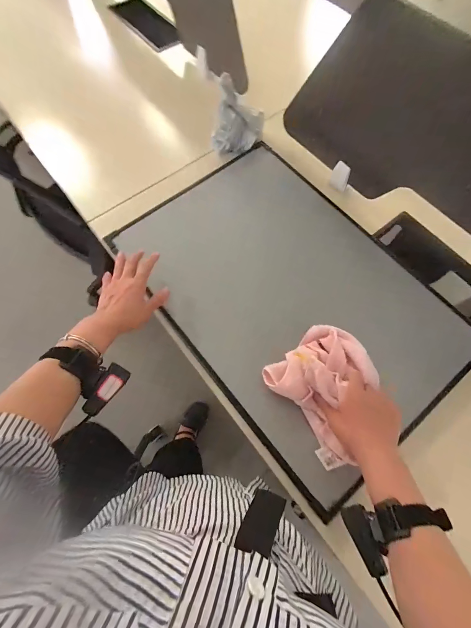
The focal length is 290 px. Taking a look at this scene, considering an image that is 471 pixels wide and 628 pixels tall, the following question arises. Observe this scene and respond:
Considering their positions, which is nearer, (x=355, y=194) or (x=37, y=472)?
(x=37, y=472)

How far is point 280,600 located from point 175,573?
0.225 ft

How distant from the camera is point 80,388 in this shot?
37.4 cm

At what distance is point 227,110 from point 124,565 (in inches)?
29.58

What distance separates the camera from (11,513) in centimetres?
27.2

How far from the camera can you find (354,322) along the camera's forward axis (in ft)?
2.102

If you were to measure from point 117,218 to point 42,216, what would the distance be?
589 millimetres

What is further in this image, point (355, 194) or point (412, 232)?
point (412, 232)

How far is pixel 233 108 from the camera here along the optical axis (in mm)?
648

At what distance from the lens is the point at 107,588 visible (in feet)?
0.539

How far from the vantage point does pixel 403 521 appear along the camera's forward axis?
320 mm

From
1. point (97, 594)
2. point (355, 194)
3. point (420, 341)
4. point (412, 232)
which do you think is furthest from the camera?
point (412, 232)

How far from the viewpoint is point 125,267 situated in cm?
49.7

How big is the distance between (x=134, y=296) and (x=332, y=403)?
1.133 feet

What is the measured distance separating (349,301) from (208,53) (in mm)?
717

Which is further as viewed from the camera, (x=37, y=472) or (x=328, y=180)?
(x=328, y=180)

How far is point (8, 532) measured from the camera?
0.882 ft

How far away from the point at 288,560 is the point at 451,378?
0.394m

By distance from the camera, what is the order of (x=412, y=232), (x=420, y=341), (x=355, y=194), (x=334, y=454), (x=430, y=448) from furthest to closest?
(x=412, y=232) > (x=355, y=194) > (x=420, y=341) > (x=430, y=448) > (x=334, y=454)

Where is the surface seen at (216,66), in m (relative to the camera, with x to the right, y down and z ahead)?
(-0.048, -0.631, 0.752)

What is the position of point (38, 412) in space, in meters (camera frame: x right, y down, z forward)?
(-0.225, 0.113, 0.336)

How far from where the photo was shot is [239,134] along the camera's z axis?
2.157 ft

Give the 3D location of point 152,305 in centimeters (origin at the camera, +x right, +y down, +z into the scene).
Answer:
(-13.5, -1.4, 48.0)
